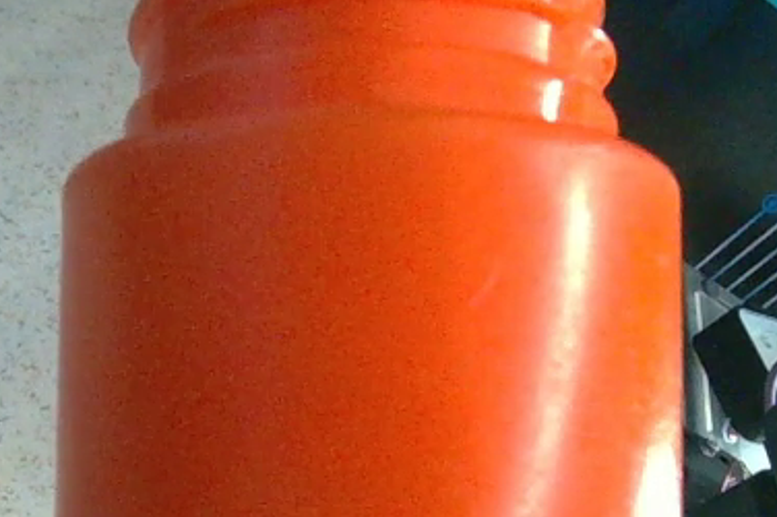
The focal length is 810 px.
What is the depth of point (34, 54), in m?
0.458
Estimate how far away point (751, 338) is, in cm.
58.0
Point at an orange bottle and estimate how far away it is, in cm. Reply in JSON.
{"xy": [370, 424], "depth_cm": 5.1}
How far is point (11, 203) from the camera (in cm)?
38.7
